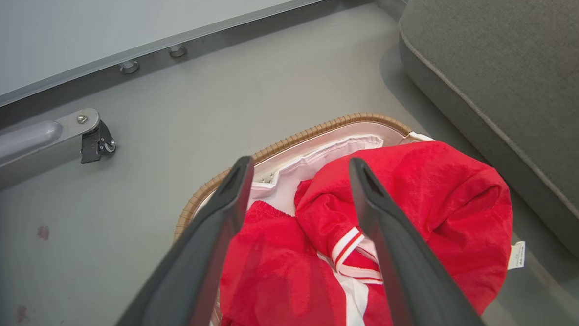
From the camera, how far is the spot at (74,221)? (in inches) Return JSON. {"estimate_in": 14.9}
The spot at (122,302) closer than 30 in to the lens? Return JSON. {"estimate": true}
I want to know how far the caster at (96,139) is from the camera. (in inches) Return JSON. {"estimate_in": 14.9}
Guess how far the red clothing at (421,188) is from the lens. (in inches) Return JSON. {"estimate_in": 9.9}
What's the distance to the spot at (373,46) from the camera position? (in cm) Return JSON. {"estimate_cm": 56.0}
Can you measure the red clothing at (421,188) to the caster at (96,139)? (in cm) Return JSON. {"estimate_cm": 47.2}
